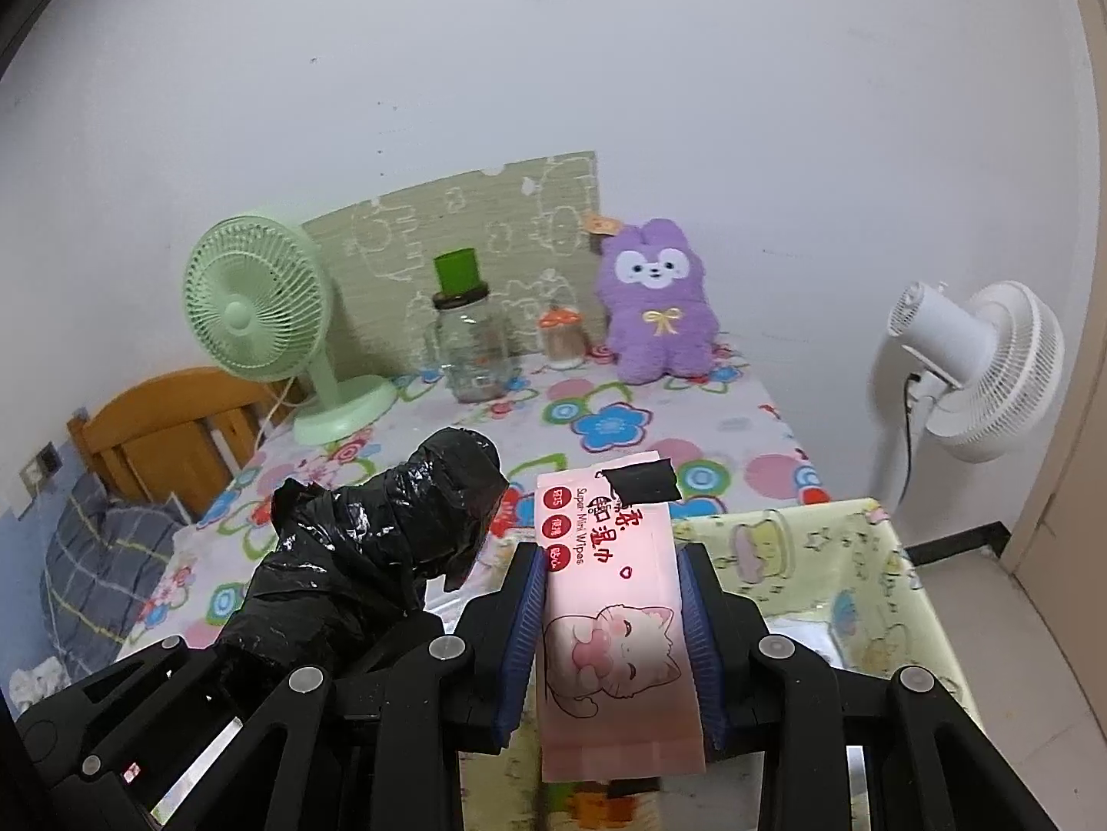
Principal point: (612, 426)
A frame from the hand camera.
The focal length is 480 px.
Give the 3D coordinates of the white fan relative to the camera origin, in centimetres, with the axis convention x right, y up, z backward. -> (53.0, 11.2, -49.4)
Suppose the camera sits at the origin with axes x right, y up, z backward. Where, in centimetres, is the pink wipes pack? -> (0.1, -6.0, -10.1)
Measured from the camera, what are the coordinates of the purple plush rabbit along x right, y up, z backward? Please use centimetres. -> (4.9, 19.3, -54.7)
